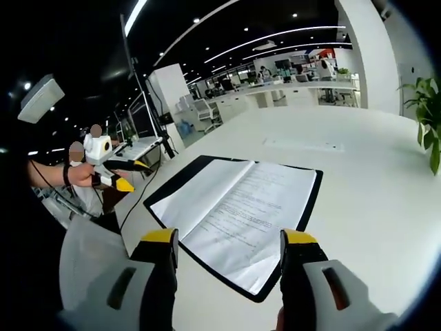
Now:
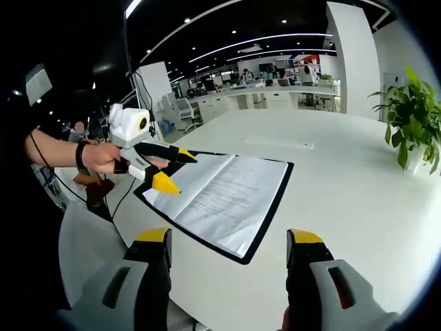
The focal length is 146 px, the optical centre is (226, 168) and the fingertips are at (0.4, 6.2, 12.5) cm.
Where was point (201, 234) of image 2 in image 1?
[210, 263]
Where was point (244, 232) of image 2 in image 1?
[261, 265]
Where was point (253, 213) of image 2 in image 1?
[274, 239]
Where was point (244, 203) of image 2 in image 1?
[264, 225]
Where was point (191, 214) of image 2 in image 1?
[201, 236]
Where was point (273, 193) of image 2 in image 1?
[300, 212]
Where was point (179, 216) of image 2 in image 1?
[187, 238]
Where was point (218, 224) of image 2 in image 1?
[231, 253]
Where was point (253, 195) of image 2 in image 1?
[276, 215]
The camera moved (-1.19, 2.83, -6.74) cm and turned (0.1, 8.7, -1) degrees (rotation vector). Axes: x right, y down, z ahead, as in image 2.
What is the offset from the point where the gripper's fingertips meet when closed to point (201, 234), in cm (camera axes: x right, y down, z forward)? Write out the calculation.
Match in image 1: (210, 263)
Lens distortion: too large to triangulate
Depth ≈ 27.2 cm
Right of the camera ≈ -5.0 cm
Down from the camera ≈ 13.5 cm
Offset = (right, down, depth) - fingertips = (-5.0, 13.5, 27.2) - (0.4, 6.2, 12.5) = (-5.4, 7.3, 14.7) cm
Between the fingers? no
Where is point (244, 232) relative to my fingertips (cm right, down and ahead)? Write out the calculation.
Match in image 1: (261, 265)
Lens distortion: too large to triangulate
Depth ≈ 25.5 cm
Right of the camera ≈ 3.5 cm
Down from the camera ≈ 12.0 cm
Offset = (right, down, depth) - fingertips = (3.5, 12.0, 25.5) - (0.4, 6.2, 12.5) = (3.1, 5.8, 13.0) cm
Between the fingers? no
